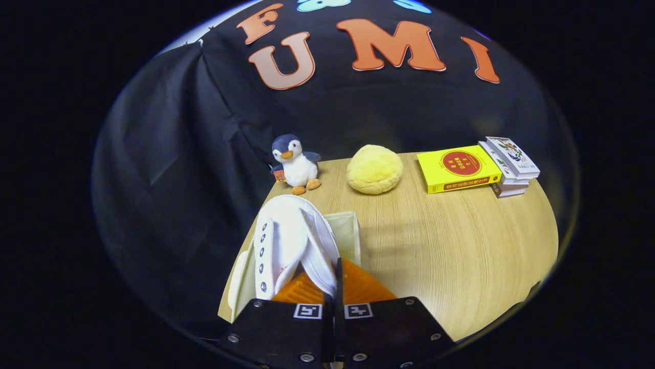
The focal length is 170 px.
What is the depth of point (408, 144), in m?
0.64
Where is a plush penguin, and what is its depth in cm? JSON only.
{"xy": [296, 165], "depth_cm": 53.0}
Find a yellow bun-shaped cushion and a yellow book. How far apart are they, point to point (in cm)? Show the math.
Yellow bun-shaped cushion: pixel (374, 169), depth ≈ 43.4 cm
Yellow book: pixel (457, 168), depth ≈ 40.5 cm
Difference in the image plane ≈ 26.6 cm
Depth difference = 43.4 − 40.5 = 2.9 cm
Total distance = √(difference in the image plane² + depth difference²) = √(26.6² + 2.9²) = 26.8 cm
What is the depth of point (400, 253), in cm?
34.0
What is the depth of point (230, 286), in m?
0.33
